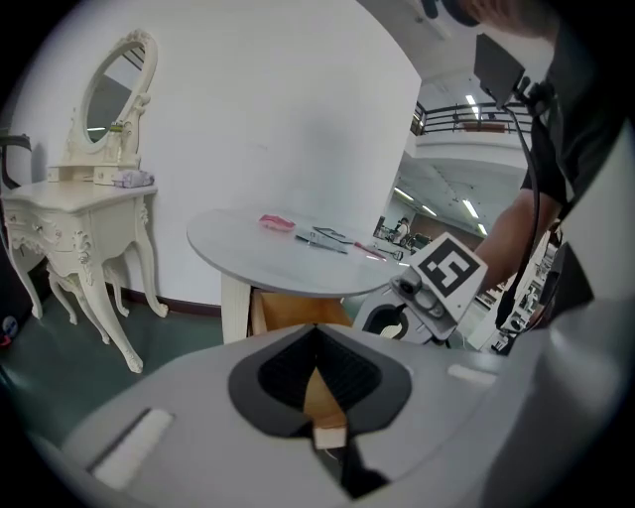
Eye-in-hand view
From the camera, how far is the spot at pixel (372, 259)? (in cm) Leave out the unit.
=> 41.9
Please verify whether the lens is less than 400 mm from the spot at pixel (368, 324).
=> Yes
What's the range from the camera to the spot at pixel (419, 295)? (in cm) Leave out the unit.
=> 15.5
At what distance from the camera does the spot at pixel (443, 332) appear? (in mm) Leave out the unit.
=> 123
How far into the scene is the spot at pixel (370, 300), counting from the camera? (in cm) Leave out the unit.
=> 20.1
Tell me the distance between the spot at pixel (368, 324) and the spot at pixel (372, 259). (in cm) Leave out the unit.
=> 26.5
